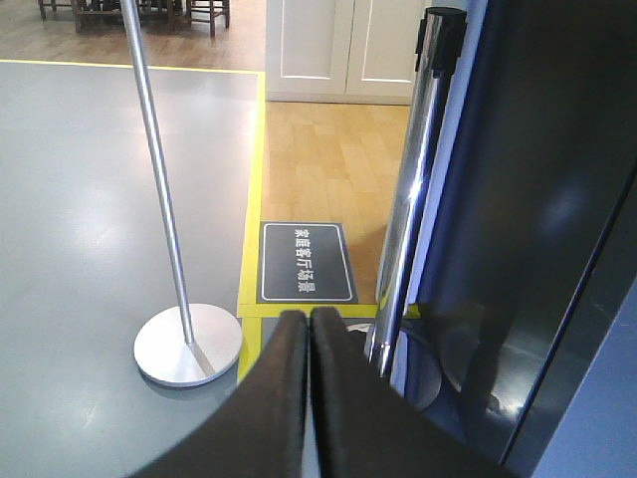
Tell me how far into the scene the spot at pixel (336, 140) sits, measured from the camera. It's roughly 255.0 centimeters from the lens.
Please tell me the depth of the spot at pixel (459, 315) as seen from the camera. I'd estimate 113.7 centimeters.
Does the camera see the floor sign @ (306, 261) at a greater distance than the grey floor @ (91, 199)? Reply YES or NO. NO.
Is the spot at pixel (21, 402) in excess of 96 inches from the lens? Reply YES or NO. NO.
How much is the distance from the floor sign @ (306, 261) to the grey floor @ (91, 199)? I get 90.6 centimeters.
